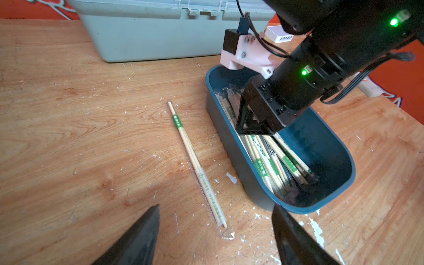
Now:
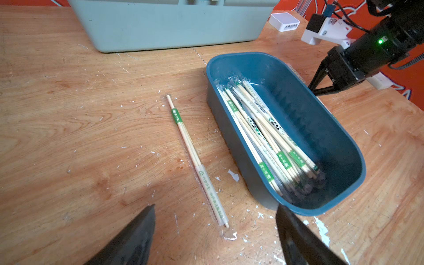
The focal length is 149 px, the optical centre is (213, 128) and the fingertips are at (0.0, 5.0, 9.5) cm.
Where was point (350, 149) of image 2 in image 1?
[341, 152]
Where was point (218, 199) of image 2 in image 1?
[217, 200]
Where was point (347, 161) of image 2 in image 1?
[339, 164]
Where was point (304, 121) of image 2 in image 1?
[298, 126]
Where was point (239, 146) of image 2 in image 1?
[237, 150]
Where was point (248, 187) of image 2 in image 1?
[246, 189]
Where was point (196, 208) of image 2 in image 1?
[195, 209]
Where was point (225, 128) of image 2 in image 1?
[223, 133]
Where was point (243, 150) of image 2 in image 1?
[240, 154]
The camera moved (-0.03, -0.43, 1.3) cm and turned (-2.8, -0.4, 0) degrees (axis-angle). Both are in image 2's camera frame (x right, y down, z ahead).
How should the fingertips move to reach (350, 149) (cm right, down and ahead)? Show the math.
In image 1: (341, 152)
Lens distortion: small
Without the rotation = (341, 152) rotated by (2.8, 0.4, 0) degrees = (342, 145)
Disparity in x = 342 - 350 = -8 px, too small to triangulate
Depth ≈ 21.0 cm
Right of the camera ≈ 19.4 cm
Down from the camera ≈ 2.7 cm
From the fingertips = (right, down, depth) - fingertips = (19.4, 2.7, 21.0) - (0.0, 5.0, 9.5) = (19.4, -2.3, 11.5) cm
Would closing now pinch that exact spot? no
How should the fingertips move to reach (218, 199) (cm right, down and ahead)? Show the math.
In image 1: (217, 200)
Lens distortion: small
Without the rotation = (217, 200) rotated by (2.8, 0.4, 0) degrees = (218, 191)
Disparity in y = 191 - 199 = -8 px, too small to triangulate
Depth ≈ 18.8 cm
Right of the camera ≈ 0.6 cm
Down from the camera ≈ 8.4 cm
From the fingertips = (right, down, depth) - fingertips = (0.6, 8.4, 18.8) - (0.0, 5.0, 9.5) = (0.6, 3.4, 9.3) cm
Would closing now pinch that exact spot? no
